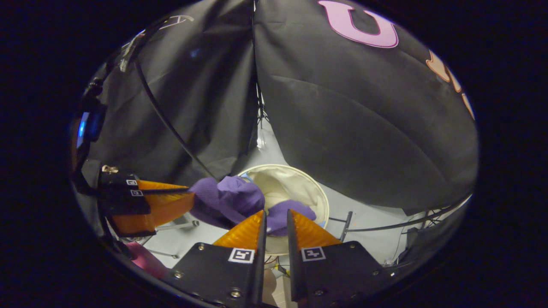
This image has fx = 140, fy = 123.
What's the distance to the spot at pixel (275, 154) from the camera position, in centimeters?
The camera is 80.9 cm from the spot at pixel (275, 154).

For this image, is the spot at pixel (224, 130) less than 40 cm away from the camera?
no

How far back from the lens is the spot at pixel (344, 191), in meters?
It's 0.610 m away.

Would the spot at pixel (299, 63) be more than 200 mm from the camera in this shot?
yes

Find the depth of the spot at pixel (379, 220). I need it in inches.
Somewhere near 19.2 in.

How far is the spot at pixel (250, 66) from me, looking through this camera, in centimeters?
Roughly 48.7 cm from the viewpoint.

